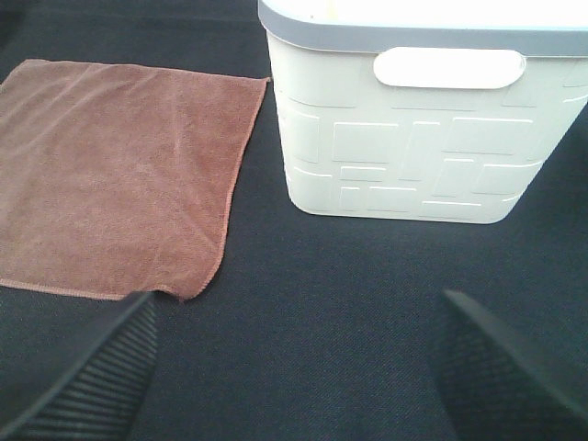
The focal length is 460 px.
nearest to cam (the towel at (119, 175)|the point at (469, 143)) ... point at (469, 143)
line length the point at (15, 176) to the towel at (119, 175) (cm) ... 10.3
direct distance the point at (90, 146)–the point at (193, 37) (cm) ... 23.0
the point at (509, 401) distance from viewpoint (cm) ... 8.4
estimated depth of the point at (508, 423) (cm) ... 8.4
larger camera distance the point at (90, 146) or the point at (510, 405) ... point at (90, 146)
